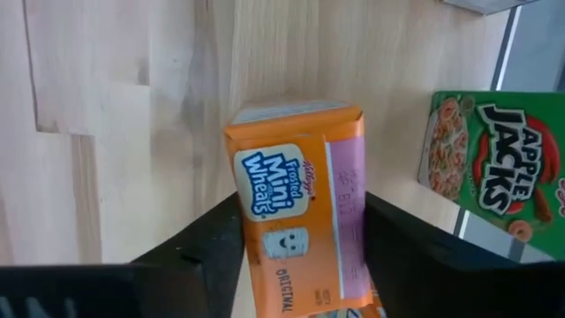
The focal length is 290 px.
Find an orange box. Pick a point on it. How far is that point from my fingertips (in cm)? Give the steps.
Where the fingertips would meet: at (309, 205), depth ≈ 10.9 cm
Orange box: at (305, 222), depth ≈ 9.0 cm
Forward = object depth - fingertip depth = 9.0 - 10.9 = -1.9 cm
Right of the fingertips ≈ -0.3 cm
Down from the fingertips ≈ 0.2 cm
Total distance = √(forward² + right² + down²) = √((-1.9)² + (-0.3)² + 0.2²) = 1.9 cm
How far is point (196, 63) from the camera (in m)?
0.231
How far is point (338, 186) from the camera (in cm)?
8.8
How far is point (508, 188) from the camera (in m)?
0.150
